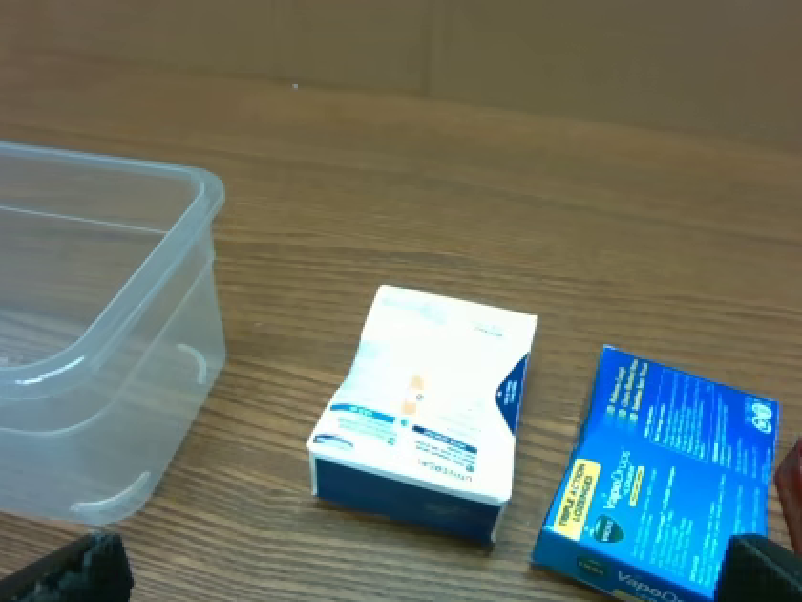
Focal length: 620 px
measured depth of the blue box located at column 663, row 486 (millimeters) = 241
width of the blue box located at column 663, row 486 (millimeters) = 75
